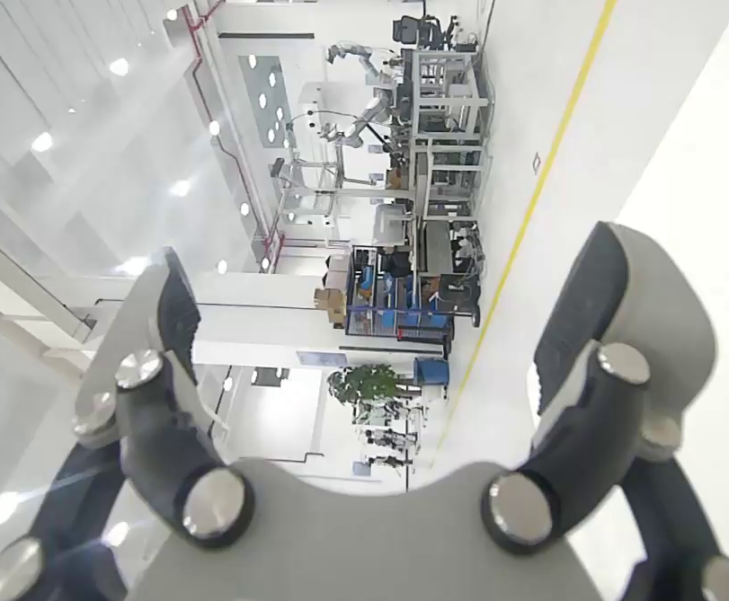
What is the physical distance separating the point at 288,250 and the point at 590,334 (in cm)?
735.5

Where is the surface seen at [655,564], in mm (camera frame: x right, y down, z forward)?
(49, 43, 76)

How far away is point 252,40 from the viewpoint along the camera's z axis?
5.393 metres

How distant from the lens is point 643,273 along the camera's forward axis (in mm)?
85

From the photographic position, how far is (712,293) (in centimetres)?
43.1

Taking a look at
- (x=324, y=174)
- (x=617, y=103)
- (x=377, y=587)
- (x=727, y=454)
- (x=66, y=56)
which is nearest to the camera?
(x=377, y=587)

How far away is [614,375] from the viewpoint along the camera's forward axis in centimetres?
7.6

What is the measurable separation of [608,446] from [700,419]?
1.776ft

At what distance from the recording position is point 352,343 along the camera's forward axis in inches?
201.76

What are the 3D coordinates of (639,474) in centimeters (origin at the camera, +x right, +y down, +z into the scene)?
(5.3, 3.2, 8.4)

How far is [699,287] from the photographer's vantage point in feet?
1.478

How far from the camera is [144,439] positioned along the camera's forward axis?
0.077 metres

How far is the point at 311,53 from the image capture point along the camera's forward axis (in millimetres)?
5471

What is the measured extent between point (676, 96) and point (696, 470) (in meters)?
1.455

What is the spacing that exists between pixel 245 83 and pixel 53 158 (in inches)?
133.68

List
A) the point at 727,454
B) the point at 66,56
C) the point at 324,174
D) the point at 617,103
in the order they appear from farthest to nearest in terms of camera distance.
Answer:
1. the point at 324,174
2. the point at 66,56
3. the point at 617,103
4. the point at 727,454

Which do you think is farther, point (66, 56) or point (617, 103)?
point (66, 56)

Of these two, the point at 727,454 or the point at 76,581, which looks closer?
the point at 76,581

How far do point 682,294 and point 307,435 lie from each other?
23.119ft

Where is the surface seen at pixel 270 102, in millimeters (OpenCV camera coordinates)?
(-1541, -3236, 6028)

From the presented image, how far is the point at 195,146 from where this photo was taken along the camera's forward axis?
5.050m

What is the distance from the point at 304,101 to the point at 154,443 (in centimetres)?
663.1

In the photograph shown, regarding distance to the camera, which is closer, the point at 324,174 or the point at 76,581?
the point at 76,581
